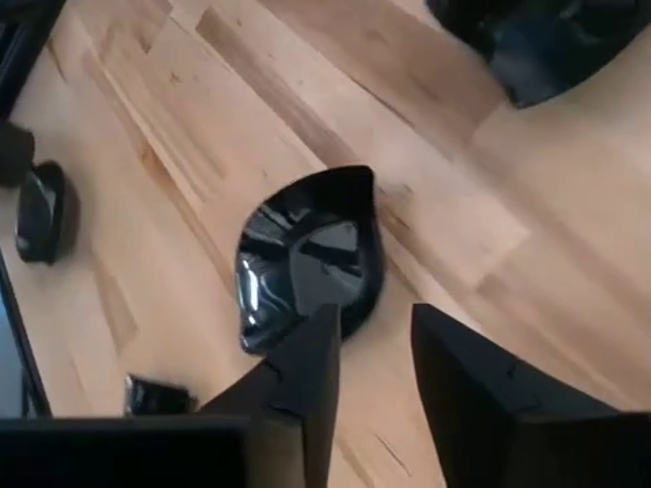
<question>Now determine: the spot at pixel x=133, y=275 or the spot at pixel x=288, y=201, which is farther from the camera?</question>
<answer>It would be the spot at pixel x=133, y=275.</answer>
<question>Tell me how far it is between the spot at pixel x=407, y=396 and the scalloped plate at x=309, y=265.</question>
<answer>~7.5 cm</answer>
<question>Given 32 cm, is the scalloped plate at x=309, y=265 nearer the camera than that?</question>
<answer>yes</answer>
<question>depth from camera for the spot at pixel x=257, y=283</question>
<answer>It's 20.3 cm away.</answer>
<question>Guess how far the spot at pixel x=132, y=446 is from the lens.</question>
<answer>Roughly 3.6 cm.</answer>
<question>How far does the camera sit from the spot at pixel x=407, y=396?</question>
<answer>Approximately 20.0 cm.</answer>
<question>In this picture, how far from the camera is the spot at pixel x=209, y=54?</question>
<answer>Estimated at 31.3 cm.</answer>
